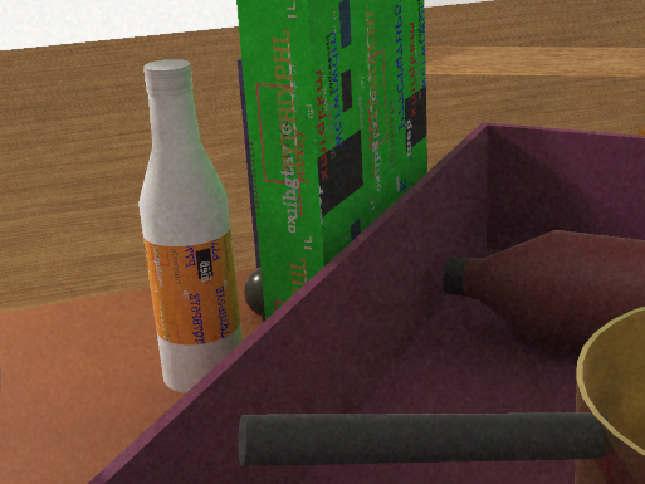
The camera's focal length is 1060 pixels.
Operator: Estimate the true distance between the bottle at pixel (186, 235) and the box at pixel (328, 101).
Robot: 5.2 inches
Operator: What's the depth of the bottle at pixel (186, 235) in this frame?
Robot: 28.2 inches
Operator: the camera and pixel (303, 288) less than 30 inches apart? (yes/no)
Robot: yes
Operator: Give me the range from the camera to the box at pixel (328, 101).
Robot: 28.1 inches
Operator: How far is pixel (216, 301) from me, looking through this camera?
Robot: 29.2 inches
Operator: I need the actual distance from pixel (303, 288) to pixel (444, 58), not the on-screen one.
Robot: 53.2 inches
